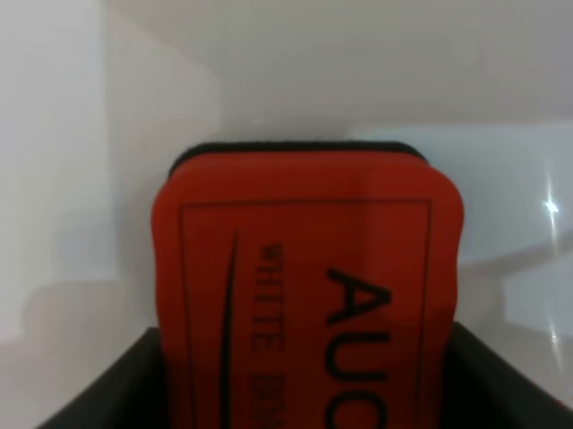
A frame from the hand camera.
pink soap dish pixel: not in the image
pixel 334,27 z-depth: 0.109 m
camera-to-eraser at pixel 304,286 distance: 0.090 m
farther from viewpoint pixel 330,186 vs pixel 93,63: pixel 93,63
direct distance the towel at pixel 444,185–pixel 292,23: not found
